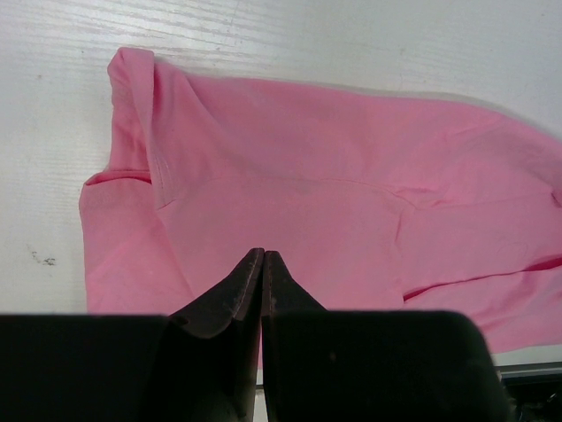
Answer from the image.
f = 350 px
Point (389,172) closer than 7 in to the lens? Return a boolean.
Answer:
false
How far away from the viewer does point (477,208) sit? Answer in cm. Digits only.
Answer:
31.6
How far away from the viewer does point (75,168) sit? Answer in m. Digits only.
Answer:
0.236
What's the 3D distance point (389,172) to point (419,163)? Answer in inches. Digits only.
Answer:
1.0
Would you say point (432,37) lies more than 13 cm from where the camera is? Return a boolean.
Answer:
true
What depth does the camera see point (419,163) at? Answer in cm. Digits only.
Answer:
28.7
